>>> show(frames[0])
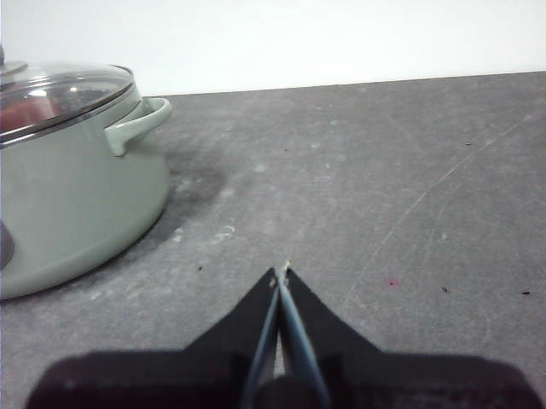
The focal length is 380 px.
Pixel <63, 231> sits 29.4cm from the camera.
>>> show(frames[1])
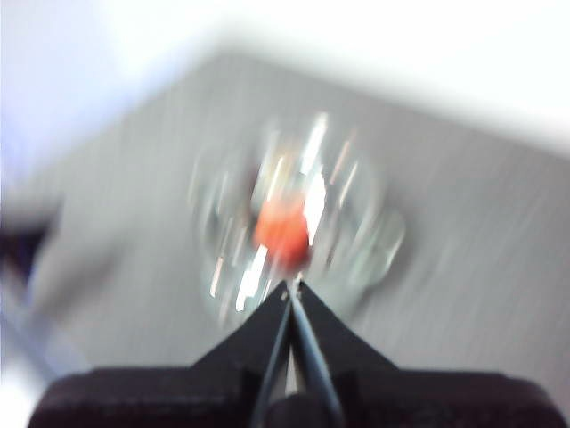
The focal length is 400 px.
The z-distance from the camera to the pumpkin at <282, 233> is 53.0cm.
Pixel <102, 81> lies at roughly 91.1cm from the camera.
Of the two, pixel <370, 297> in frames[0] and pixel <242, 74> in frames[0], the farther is pixel <242, 74> in frames[0].
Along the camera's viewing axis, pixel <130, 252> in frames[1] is 65.7cm out.
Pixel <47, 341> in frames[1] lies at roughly 56.9cm from the camera.
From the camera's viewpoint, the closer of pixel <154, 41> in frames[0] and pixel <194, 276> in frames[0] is pixel <194, 276> in frames[0].
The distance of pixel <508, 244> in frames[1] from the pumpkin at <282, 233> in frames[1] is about 34.7cm.
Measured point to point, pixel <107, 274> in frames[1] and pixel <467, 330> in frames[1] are 53.3cm apart.
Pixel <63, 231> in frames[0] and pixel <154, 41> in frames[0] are 60.0cm apart.
